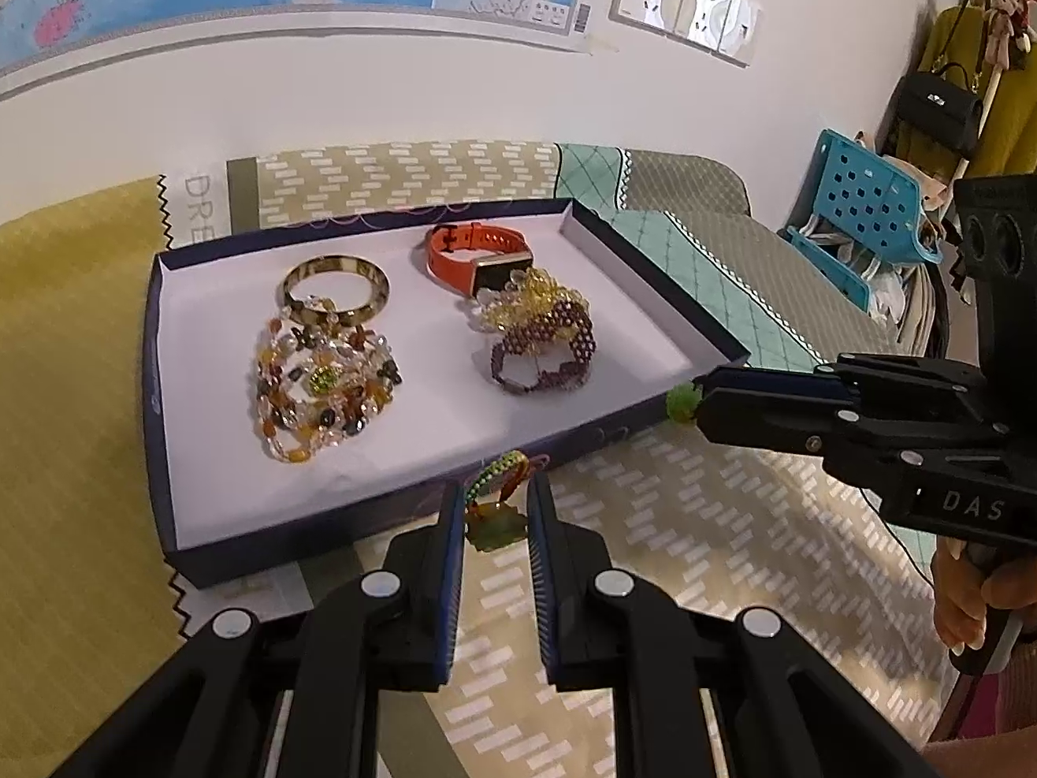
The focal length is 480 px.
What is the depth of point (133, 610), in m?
0.125
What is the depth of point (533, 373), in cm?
25.1
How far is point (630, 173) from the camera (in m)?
0.478
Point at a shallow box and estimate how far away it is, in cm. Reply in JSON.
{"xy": [234, 510], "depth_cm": 16.4}
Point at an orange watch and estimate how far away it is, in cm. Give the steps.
Location: (488, 271)
Opposite edges: (428, 264), (532, 253)
Span in pixels = √((532 - 428)² + (264 - 253)²) = 105 px
True span ≈ 6.3 cm
Depth = focal length · true span / span in pixels = 480 · 6.3 / 105 = 28.8 cm
